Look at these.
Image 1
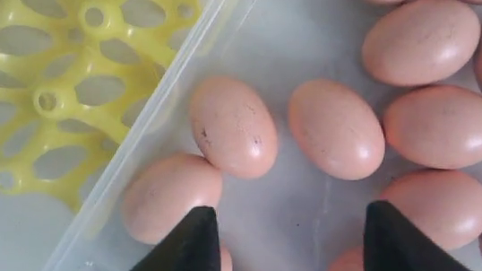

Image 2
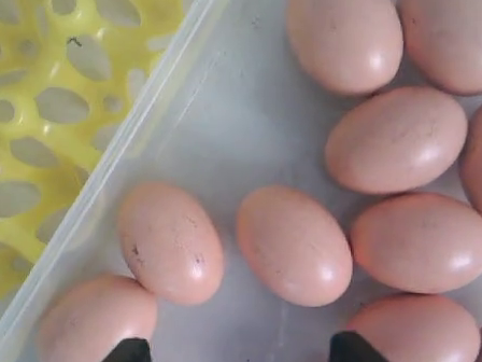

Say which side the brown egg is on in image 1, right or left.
right
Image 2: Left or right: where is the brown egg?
right
